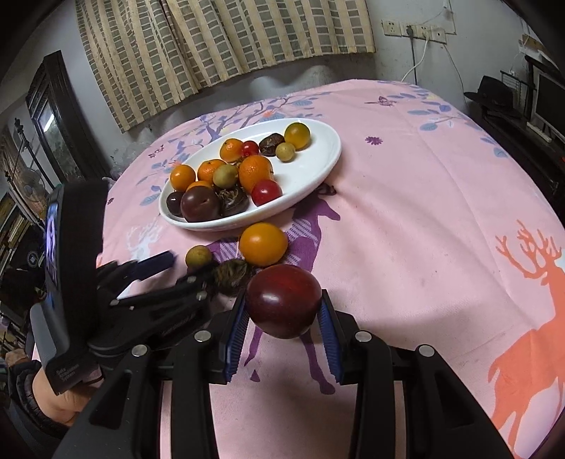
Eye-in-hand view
(1) Between point (342, 209) and the large dark red plum seen at (283, 300), what's the distance?
Solution: About 13.6 cm.
